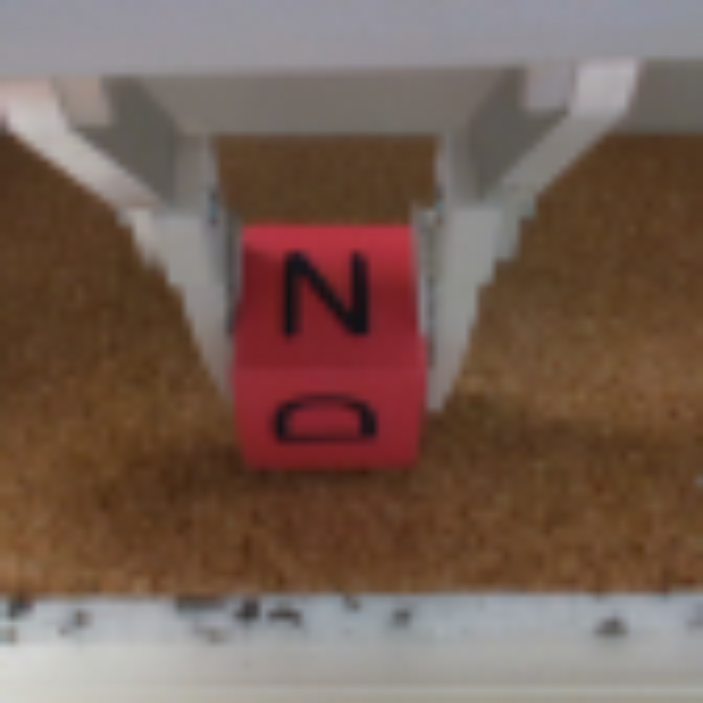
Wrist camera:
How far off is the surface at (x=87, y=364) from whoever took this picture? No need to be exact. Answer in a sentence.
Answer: The surface at (x=87, y=364) is at a depth of 22 cm.
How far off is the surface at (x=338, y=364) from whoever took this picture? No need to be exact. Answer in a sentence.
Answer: The surface at (x=338, y=364) is at a depth of 16 cm.
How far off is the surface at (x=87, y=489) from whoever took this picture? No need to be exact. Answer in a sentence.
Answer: The surface at (x=87, y=489) is at a depth of 18 cm.
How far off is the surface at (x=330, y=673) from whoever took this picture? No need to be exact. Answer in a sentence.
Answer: The surface at (x=330, y=673) is at a depth of 15 cm.
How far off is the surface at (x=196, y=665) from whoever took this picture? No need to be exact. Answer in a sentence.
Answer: The surface at (x=196, y=665) is at a depth of 15 cm.
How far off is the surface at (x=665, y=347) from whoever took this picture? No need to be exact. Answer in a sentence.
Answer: The surface at (x=665, y=347) is at a depth of 23 cm.
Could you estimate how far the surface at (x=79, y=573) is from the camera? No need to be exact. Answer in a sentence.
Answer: The surface at (x=79, y=573) sits 16 cm from the camera.
